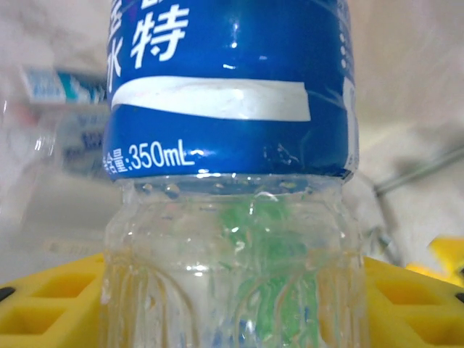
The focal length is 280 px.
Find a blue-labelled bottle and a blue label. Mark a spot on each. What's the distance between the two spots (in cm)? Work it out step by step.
Blue-labelled bottle: at (230, 144), depth ≈ 5.9 cm
Blue label: at (225, 86), depth ≈ 6.1 cm
Gap in the image plane ≈ 1.3 cm
Depth gap = 6.1 - 5.9 = 0.2 cm
Distance = sqrt(gap in the image plane^2 + depth gap^2) = sqrt(1.3^2 + 0.2^2) = 1.3 cm
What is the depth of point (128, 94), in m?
0.067
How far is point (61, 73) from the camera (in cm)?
26.9
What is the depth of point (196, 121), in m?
0.061
